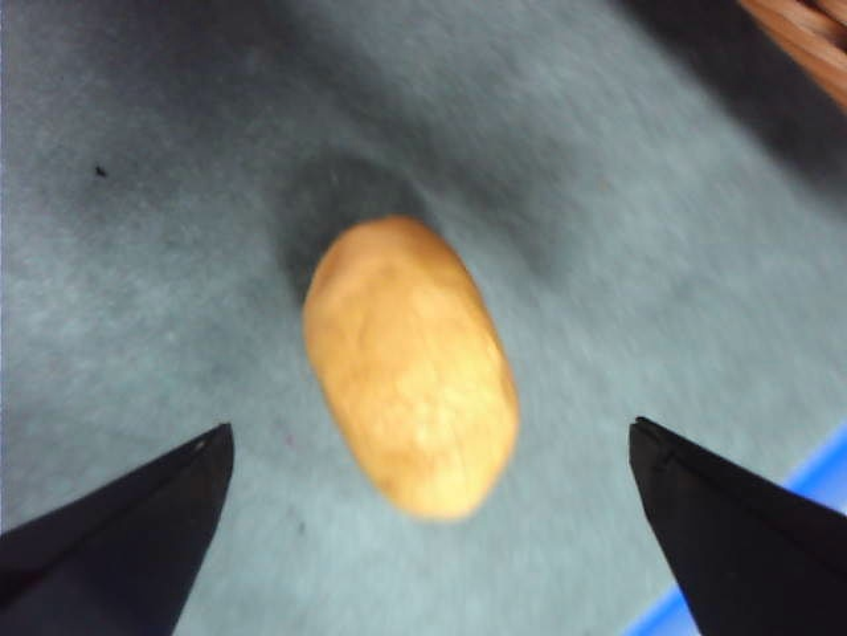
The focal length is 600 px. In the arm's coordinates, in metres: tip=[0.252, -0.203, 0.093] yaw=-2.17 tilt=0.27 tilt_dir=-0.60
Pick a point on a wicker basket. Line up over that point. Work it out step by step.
Wicker basket: at (810, 29)
Where the gripper would land: (433, 415)
Error right in the image ≈ 0.106 m
Error up in the image ≈ 0.102 m
Image right, in the arm's axes = (cos(yaw), sin(yaw)) = (cos(-2.17), sin(-2.17)) = (-0.564, -0.826)
Image up, in the arm's axes = (-sin(yaw), cos(yaw)) = (0.826, -0.564)
Move = error right * image right + error up * image up = 0.106 * (-0.564, -0.826) + 0.102 * (0.826, -0.564) = (0.024, -0.145) m
New position = tip + move = (0.252, -0.203) + (0.024, -0.145) = (0.276, -0.348) m
Length of the move = sqrt(0.024^2 + (-0.145)^2) = 0.147 m
Lined up to begin with (within 0.02 m)? 0.147 >= 0.02, so no
